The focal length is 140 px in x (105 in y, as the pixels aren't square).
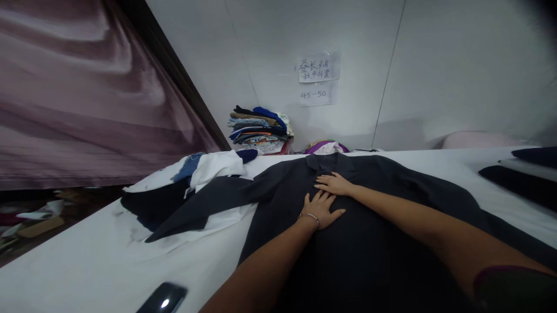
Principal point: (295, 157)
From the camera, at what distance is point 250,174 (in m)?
0.648

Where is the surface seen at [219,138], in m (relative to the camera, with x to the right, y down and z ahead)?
(-0.997, -0.328, 1.777)

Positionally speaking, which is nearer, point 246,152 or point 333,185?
point 333,185

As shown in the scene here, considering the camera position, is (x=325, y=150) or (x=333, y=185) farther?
(x=325, y=150)

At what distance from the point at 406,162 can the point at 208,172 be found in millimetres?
943

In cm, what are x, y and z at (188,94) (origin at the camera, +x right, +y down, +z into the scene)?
(-119.4, -92.1, 150.3)

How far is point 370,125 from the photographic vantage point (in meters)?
1.248

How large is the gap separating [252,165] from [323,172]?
1.284ft

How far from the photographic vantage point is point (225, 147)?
184.7 cm

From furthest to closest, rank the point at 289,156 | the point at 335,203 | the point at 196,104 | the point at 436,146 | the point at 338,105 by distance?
1. the point at 196,104
2. the point at 436,146
3. the point at 338,105
4. the point at 289,156
5. the point at 335,203

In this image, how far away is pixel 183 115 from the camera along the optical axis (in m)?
1.440

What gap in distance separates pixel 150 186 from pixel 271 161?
0.505 m

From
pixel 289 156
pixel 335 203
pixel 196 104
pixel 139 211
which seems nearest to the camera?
pixel 335 203

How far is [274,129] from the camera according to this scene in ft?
3.365

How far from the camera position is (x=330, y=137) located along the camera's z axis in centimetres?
135.3

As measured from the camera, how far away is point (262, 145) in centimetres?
106.4

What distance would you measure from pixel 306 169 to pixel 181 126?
1.561 m

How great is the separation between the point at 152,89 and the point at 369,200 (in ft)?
5.920

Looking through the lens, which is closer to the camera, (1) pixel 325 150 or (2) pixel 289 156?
(2) pixel 289 156

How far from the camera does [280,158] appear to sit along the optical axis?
77.4 cm

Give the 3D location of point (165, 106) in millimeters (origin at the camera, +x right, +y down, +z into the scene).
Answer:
(-1206, -621, 1256)

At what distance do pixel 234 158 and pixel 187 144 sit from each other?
131.5 cm

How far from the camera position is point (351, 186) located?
41.1 centimetres
